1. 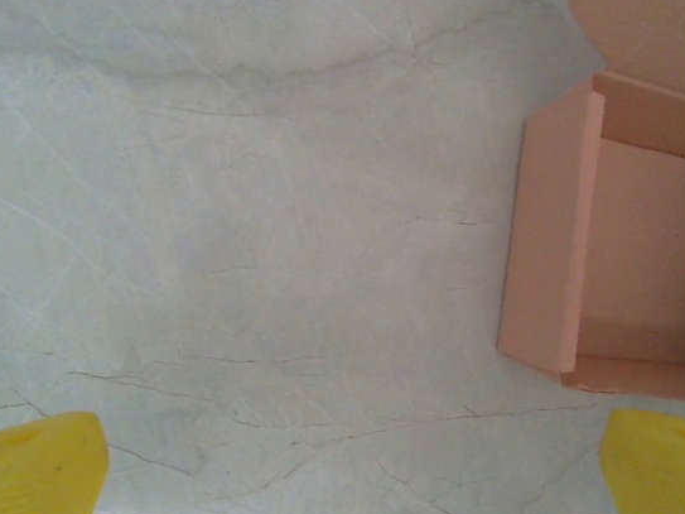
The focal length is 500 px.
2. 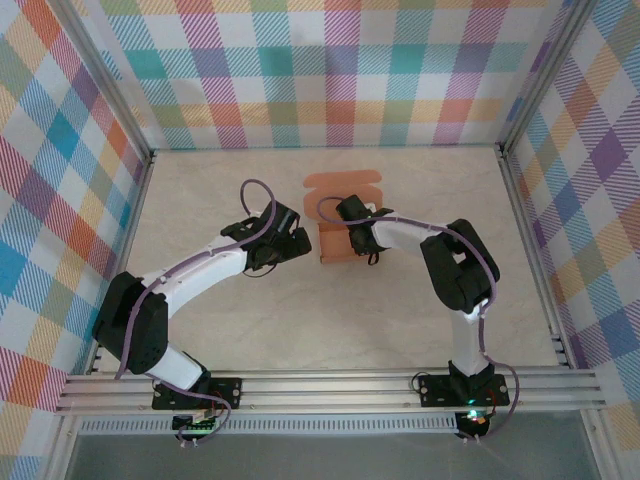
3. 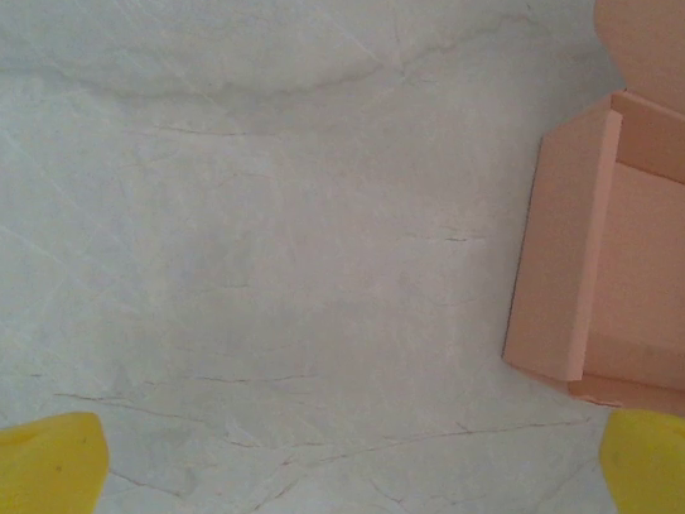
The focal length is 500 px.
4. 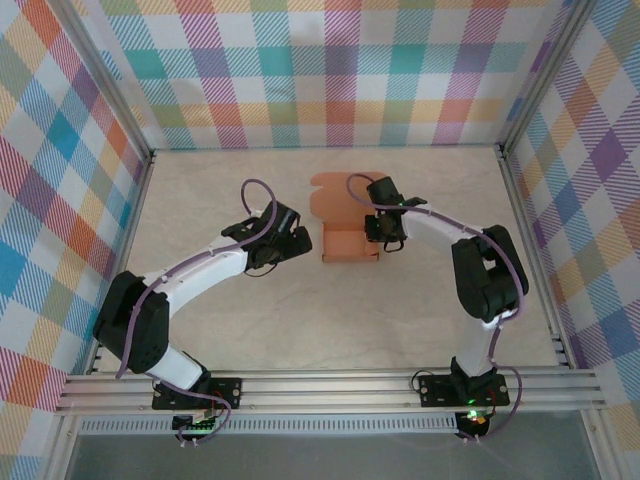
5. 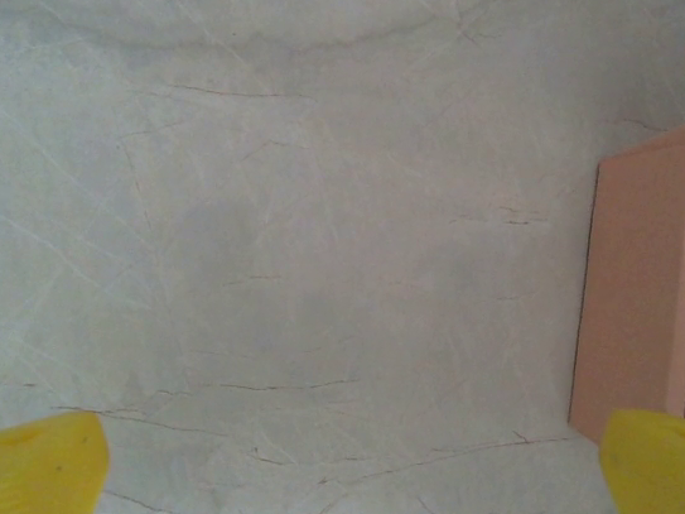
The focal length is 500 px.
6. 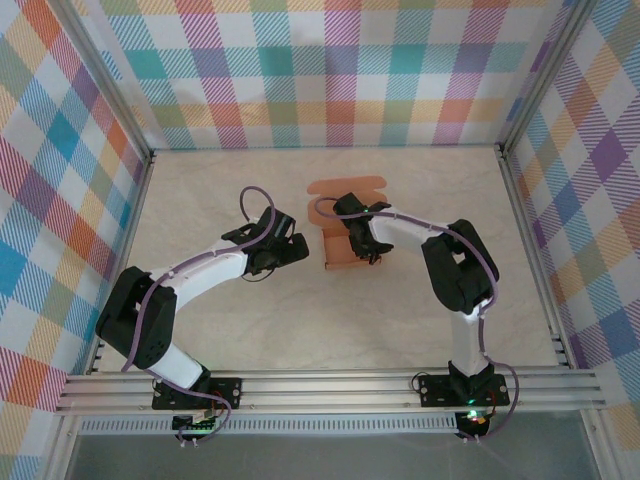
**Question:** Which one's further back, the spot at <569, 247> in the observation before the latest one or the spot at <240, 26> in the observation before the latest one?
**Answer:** The spot at <569, 247> in the observation before the latest one

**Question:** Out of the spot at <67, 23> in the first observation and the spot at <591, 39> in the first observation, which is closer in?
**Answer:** The spot at <67, 23> in the first observation

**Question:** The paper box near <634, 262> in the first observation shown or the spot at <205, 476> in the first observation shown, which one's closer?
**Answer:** The spot at <205, 476> in the first observation shown

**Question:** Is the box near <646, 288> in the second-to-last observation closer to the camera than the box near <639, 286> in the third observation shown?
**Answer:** Yes

